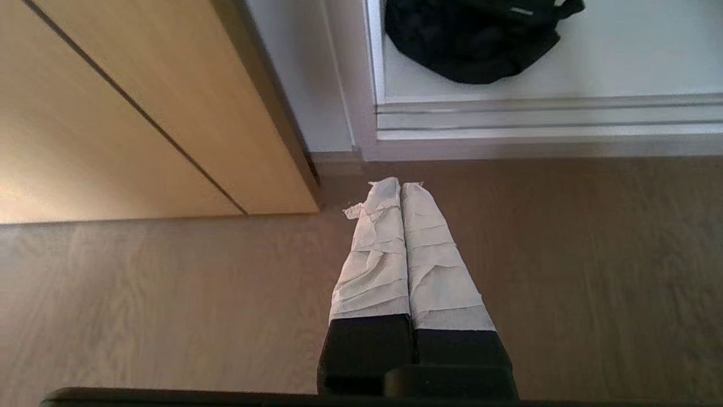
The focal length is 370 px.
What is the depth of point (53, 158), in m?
0.544
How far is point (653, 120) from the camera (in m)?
0.700
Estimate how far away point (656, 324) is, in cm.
61.9
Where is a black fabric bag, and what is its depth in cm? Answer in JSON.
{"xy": [475, 40], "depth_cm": 68.6}
